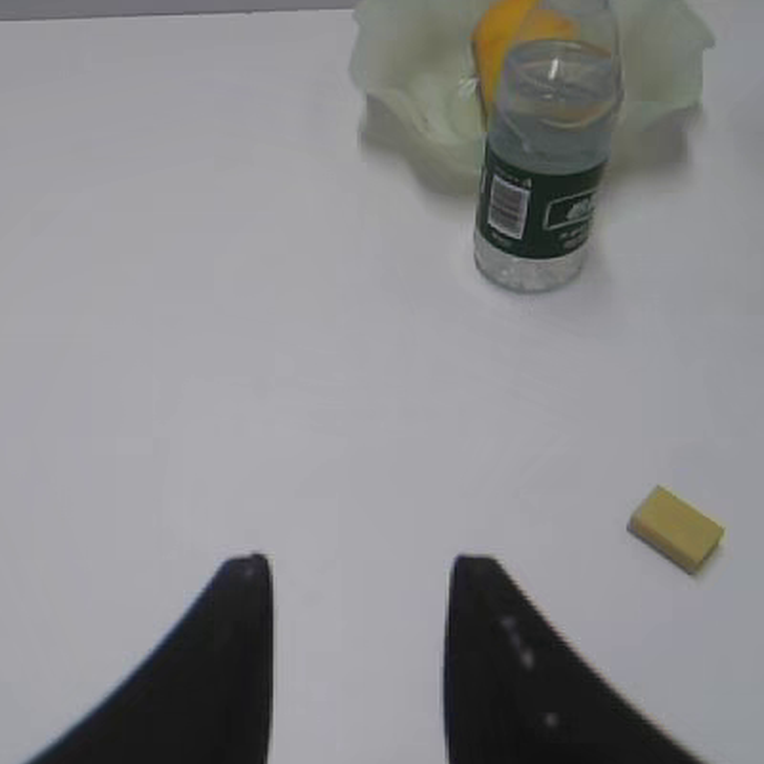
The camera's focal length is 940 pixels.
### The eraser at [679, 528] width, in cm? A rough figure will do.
2 centimetres

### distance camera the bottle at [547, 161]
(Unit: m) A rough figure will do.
0.43 metres

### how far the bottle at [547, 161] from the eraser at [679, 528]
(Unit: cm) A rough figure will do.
17 centimetres

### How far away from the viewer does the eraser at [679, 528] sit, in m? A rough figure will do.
0.38 metres

